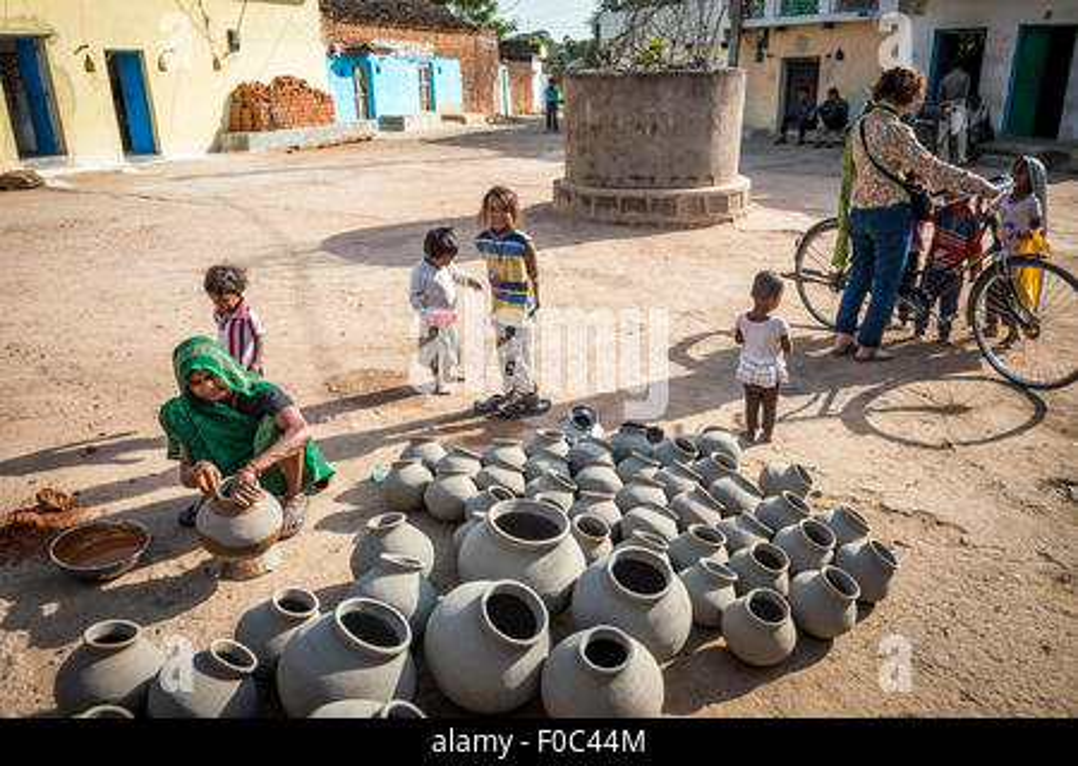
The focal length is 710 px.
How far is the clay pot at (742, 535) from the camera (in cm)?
292.0
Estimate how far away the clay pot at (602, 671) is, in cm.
204.3
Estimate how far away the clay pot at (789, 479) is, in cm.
335.5
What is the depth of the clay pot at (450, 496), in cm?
322.5
